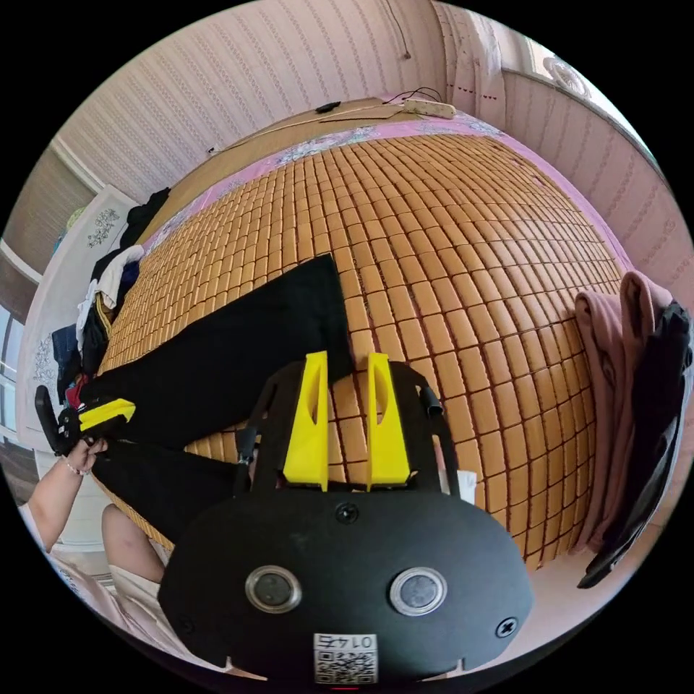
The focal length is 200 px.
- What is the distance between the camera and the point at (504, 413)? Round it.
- From where the picture was taken, the point at (504, 413) is about 13 cm away.
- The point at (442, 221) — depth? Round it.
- The point at (442, 221) sits 20 cm from the camera.
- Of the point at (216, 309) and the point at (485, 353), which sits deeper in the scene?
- Between the point at (216, 309) and the point at (485, 353), the more distant from the lens is the point at (216, 309).
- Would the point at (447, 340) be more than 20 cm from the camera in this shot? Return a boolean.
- false
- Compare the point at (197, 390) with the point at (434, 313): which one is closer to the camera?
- The nearer to the camera, of the point at (197, 390) and the point at (434, 313), is the point at (434, 313).
